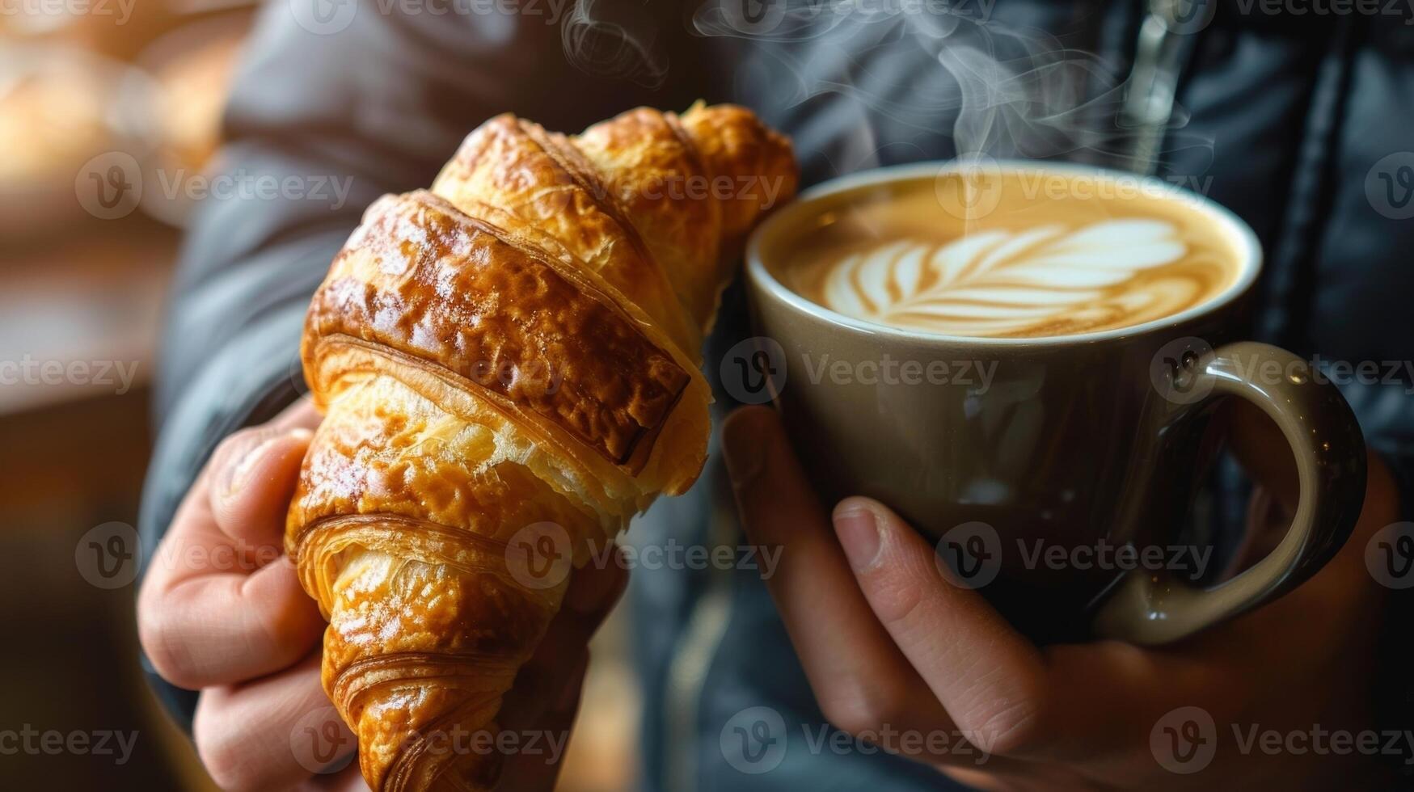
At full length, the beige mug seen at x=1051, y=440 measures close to 12.2 centimetres.
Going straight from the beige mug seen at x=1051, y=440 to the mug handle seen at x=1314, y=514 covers 4.6 centimetres.
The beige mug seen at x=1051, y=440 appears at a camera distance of 23.1 centimetres.
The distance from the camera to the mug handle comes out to 21.6 centimetres.
